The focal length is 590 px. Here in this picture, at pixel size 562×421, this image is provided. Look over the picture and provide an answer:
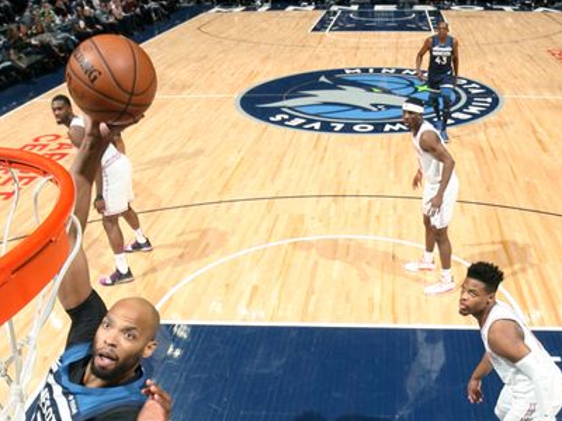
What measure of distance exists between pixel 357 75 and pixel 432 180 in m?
8.07

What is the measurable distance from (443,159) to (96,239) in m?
3.96

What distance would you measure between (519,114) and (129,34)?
12991mm

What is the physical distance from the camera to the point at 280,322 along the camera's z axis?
17.0 ft

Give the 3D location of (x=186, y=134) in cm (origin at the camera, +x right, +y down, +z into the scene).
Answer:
(-154, -126, 1002)

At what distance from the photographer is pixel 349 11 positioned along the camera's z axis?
21.6 meters

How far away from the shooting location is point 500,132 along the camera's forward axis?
9.38 metres

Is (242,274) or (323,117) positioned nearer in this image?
(242,274)

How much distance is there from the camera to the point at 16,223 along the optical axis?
714cm

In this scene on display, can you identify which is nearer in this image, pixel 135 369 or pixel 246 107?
pixel 135 369

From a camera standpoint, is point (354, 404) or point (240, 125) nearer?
point (354, 404)

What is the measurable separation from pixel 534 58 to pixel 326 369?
12267mm

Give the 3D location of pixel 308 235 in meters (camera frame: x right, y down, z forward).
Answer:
(0.32, 0.28, 6.59)

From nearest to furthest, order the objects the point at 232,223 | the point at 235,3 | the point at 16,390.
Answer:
the point at 16,390 → the point at 232,223 → the point at 235,3

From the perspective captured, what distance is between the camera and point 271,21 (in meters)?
20.1

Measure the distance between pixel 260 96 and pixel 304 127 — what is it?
2242 millimetres

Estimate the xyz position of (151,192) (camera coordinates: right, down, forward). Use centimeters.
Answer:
(-167, -22, 791)

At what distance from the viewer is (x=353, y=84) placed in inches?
480

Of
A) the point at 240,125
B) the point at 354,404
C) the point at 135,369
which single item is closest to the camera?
the point at 135,369

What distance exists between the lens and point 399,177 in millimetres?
7825

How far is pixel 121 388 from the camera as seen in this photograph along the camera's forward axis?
2.18 m

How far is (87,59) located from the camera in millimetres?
3272

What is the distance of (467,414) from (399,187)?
12.9 ft
